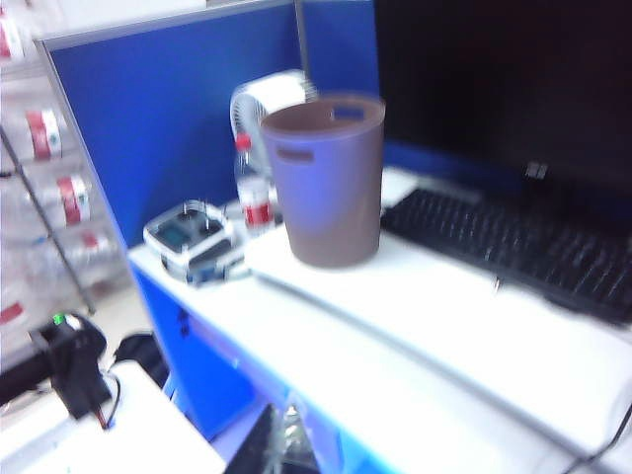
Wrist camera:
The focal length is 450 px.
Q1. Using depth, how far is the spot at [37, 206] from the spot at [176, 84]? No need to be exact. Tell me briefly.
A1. 127 cm

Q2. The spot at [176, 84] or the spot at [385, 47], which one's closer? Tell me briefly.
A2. The nearer one is the spot at [385, 47].

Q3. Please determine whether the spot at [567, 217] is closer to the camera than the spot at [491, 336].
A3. no

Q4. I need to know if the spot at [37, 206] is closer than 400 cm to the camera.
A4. yes

